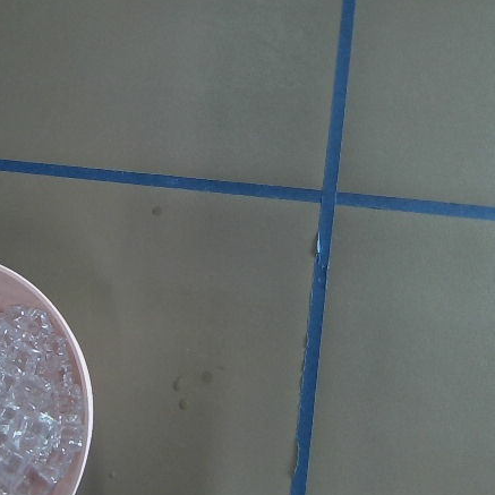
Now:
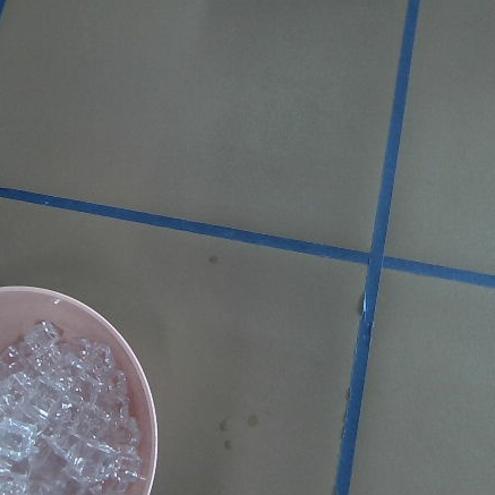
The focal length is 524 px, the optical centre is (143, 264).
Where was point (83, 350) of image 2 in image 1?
[17, 318]
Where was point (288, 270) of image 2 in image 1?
[236, 215]
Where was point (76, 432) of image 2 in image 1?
[14, 404]
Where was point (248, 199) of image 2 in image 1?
[190, 143]
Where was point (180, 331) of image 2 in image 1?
[126, 290]
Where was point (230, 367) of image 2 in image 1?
[180, 324]
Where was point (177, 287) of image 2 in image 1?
[119, 243]
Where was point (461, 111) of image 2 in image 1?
[413, 29]
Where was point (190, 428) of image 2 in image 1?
[142, 391]
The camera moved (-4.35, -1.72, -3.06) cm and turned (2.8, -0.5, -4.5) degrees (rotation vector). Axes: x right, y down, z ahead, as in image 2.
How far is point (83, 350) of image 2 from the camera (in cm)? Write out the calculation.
Match in image 1: (17, 318)
Lens distortion: small
Without the rotation = (17, 318) rotated by (-2.8, 0.5, 4.5) degrees = (16, 334)
Shift in x = 16 - 83 = -67 px
Pixels from centre = 16 - 143 = -127 px
Depth = (focal length * move right - pixels from centre * move ahead) / shift = (524 * (-4.35) - (-127) * (-3.06)) / (-67) = (-2279.4 - 388.62) / (-67) = -2668.02 / (-67) = 39.8 cm
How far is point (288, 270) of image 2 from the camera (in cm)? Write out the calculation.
Match in image 1: (236, 215)
Lens distortion: small
Without the rotation = (236, 215) rotated by (-2.8, 0.5, 4.5) degrees = (243, 248)
Shift in x = 243 - 288 = -45 px
Pixels from centre = 243 - 143 = 100 px
Depth = (focal length * move right - pixels from centre * move ahead) / shift = (524 * (-4.35) - 100 * (-3.06)) / (-45) = (-2279.4 - (-306)) / (-45) = -1973.4 / (-45) = 43.9 cm
